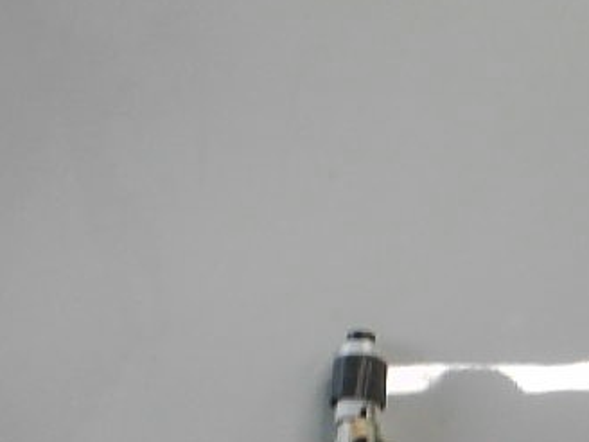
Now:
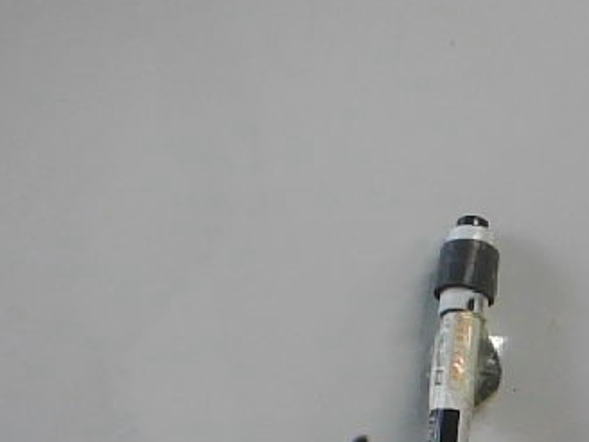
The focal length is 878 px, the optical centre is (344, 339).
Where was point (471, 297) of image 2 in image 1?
[363, 406]
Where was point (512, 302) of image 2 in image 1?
[401, 405]
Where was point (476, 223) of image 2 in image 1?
[364, 339]
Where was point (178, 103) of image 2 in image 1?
[78, 237]
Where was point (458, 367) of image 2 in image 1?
out of view
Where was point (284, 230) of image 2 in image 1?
[186, 351]
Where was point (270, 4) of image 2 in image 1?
[159, 141]
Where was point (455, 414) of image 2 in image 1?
out of view
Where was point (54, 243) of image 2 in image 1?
out of view
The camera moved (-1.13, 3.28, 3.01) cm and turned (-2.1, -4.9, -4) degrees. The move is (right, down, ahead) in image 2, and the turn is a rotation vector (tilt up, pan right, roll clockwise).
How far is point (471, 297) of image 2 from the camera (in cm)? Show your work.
Match in image 1: (363, 406)
Lens distortion: small
With the camera's turn undone = (363, 406) rotated by (2.1, 4.9, 4) degrees = (435, 378)
Disparity in y = 378 - 297 = 81 px
Pixels from centre = 378 - 339 = 39 px
Depth = (focal length * move down - pixels from centre * move ahead) / disparity = (878 * 3.28 - 39 * 3.01) / 81 = (2879.84 - 117.39) / 81 = 2762.45 / 81 = 34.1 cm
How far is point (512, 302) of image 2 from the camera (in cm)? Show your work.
Match in image 1: (401, 405)
Lens distortion: small
With the camera's turn undone = (401, 405) rotated by (2.1, 4.9, 4) degrees = (473, 380)
Disparity in y = 380 - 302 = 78 px
Pixels from centre = 380 - 339 = 41 px
Depth = (focal length * move down - pixels from centre * move ahead) / disparity = (878 * 3.28 - 41 * 3.01) / 78 = (2879.84 - 123.41) / 78 = 2756.43 / 78 = 35.3 cm
